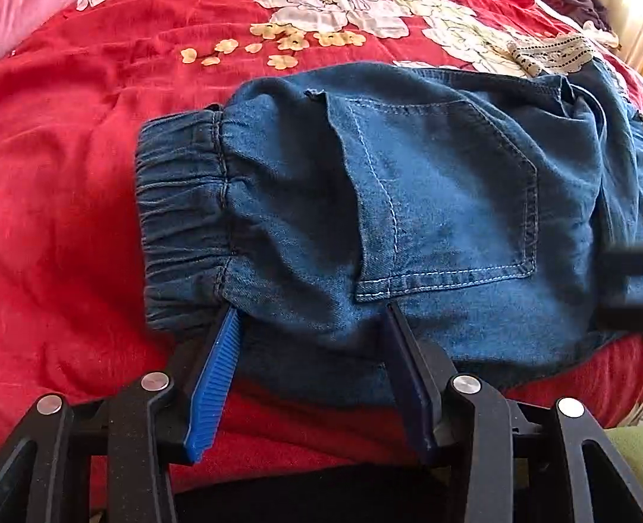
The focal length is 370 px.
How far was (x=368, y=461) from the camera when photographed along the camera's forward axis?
13.1 centimetres

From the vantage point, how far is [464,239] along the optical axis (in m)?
0.14

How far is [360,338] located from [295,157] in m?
0.07

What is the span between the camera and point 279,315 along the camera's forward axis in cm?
11.4

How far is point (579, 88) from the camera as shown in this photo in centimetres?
21.1

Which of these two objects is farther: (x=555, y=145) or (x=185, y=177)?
(x=555, y=145)

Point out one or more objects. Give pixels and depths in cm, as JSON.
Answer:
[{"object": "bed", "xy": [70, 204], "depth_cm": 15.4}, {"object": "elastic cuffs", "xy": [183, 209], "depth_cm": 11.8}, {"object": "back pocket", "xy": [445, 198], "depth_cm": 14.7}, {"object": "pants", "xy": [403, 204], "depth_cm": 13.2}, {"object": "red flowered blanket", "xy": [201, 13], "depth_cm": 27.0}]

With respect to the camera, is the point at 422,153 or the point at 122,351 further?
the point at 422,153

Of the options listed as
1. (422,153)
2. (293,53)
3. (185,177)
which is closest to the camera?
(185,177)

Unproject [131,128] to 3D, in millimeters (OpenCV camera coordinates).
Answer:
(-115, -78, 189)

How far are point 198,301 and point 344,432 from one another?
0.07m

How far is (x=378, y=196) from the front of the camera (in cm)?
12.8

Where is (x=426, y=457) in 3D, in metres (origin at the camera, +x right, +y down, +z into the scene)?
(0.022, 0.042, 0.068)

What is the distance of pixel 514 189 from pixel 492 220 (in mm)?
24

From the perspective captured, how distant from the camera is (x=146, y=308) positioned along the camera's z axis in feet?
0.37

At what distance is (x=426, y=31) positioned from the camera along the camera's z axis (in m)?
0.29

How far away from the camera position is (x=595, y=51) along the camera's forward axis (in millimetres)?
254

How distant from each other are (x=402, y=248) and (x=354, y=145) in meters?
0.04
